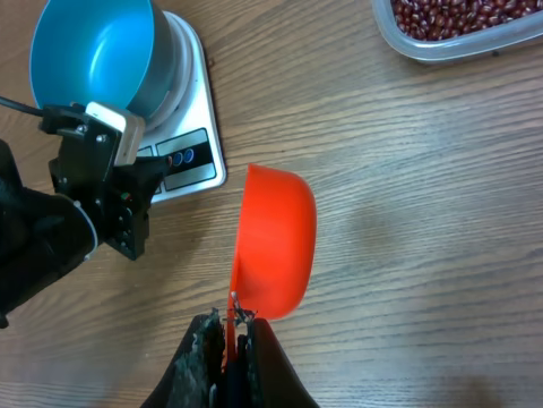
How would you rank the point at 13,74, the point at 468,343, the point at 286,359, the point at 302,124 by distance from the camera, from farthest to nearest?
1. the point at 13,74
2. the point at 302,124
3. the point at 468,343
4. the point at 286,359

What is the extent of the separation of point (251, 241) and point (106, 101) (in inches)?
14.59

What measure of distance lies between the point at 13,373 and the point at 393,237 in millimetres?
566

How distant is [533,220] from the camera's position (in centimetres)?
30.1

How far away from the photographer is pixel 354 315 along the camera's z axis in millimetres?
345

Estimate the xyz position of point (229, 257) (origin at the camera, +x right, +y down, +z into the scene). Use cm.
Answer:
(-4.6, 5.8, 39.3)

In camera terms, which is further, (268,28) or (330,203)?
(268,28)

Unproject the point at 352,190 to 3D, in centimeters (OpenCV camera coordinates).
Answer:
(7.5, -1.2, 35.0)

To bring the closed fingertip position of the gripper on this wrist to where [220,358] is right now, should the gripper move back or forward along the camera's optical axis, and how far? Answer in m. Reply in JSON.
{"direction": "back", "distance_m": 0.022}

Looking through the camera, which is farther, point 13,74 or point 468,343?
point 13,74

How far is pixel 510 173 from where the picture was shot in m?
0.307

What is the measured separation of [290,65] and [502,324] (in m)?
0.297

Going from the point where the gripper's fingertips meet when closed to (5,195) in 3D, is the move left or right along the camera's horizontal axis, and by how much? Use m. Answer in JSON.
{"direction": "left", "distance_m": 0.152}

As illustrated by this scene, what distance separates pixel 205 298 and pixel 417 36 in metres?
0.317

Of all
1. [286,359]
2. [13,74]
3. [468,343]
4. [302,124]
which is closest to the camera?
[286,359]

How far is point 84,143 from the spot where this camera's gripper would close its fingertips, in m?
0.238

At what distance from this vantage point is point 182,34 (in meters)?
0.382

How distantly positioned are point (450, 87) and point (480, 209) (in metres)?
0.106

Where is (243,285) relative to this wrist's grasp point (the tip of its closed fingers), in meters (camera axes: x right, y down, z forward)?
(-0.001, -0.008, 0.026)

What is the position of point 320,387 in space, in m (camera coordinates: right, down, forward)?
(0.046, 0.174, 0.354)

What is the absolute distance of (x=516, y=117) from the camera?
0.308 metres

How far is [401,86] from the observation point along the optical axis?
0.339 metres

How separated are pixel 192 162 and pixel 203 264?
0.113 meters

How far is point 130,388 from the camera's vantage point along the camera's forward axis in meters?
0.434

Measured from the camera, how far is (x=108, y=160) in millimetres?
271

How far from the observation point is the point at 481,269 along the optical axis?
0.312 metres

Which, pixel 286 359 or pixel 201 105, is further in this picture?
pixel 201 105
